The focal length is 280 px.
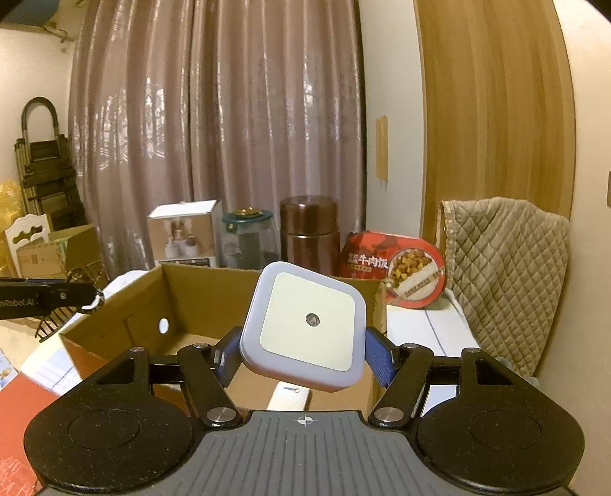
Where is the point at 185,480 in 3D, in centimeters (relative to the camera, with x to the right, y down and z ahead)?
(-2.1, 3.8, 3.6)

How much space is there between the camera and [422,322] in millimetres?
458

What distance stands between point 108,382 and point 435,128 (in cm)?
63.9

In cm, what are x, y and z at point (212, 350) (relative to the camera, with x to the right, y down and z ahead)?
(-3.5, 3.2, 9.9)

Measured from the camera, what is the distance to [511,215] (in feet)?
1.675

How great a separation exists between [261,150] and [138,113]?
795mm

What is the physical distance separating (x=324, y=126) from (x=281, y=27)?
599 millimetres

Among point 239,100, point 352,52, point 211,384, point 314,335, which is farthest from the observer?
point 239,100

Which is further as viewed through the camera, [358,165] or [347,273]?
[358,165]

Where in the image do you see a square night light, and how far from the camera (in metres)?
(306, 332), 0.122 metres

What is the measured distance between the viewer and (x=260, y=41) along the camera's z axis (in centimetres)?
109.6

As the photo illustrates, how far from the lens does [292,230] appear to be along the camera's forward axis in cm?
50.5

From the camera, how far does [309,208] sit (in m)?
0.481

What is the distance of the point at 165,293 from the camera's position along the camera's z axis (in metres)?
0.414

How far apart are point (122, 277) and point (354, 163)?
1.118m

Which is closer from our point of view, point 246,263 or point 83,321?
point 83,321

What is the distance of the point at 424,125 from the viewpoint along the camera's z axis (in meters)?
0.514

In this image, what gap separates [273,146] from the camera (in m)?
1.299
